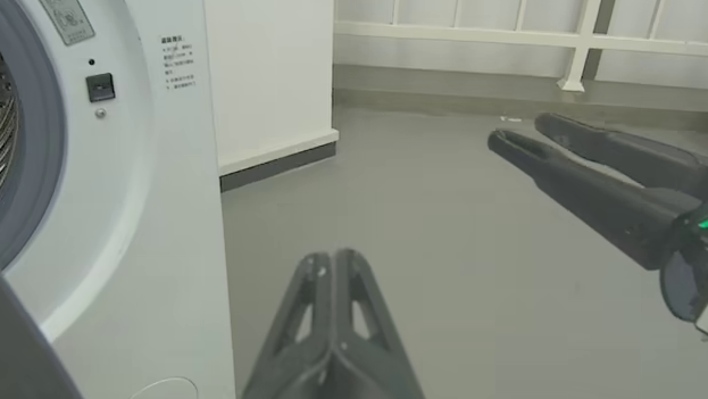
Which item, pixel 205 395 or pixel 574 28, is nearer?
pixel 205 395

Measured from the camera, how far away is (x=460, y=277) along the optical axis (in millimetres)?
1056

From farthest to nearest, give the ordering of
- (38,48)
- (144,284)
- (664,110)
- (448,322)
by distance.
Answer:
(664,110) → (448,322) → (144,284) → (38,48)

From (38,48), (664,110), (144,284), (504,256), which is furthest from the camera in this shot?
(664,110)

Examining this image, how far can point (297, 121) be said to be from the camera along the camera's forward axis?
4.488 feet

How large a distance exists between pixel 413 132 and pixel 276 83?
0.526m

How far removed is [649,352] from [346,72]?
4.499 ft

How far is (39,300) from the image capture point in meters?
0.503

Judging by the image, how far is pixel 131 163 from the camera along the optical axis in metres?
0.515

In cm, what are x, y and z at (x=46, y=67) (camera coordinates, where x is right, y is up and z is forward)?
(-24.3, 10.4, 43.9)

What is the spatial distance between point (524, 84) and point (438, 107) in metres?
0.314

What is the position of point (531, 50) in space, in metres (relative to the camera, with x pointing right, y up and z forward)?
(0.603, 0.508, 1.946)

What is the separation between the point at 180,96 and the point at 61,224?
15.7 cm

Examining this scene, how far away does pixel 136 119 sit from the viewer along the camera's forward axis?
50.2 centimetres

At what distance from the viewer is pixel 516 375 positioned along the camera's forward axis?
84.2 centimetres

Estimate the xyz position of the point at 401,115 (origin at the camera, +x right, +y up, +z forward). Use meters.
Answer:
(0.147, 0.264, 1.787)

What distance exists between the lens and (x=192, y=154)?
537 millimetres

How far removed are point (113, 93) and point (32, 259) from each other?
0.542ft

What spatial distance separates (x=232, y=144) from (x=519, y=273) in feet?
2.207

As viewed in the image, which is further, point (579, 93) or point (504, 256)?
point (579, 93)

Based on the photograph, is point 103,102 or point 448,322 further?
point 448,322

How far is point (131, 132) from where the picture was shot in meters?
0.505

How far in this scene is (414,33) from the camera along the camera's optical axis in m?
1.945
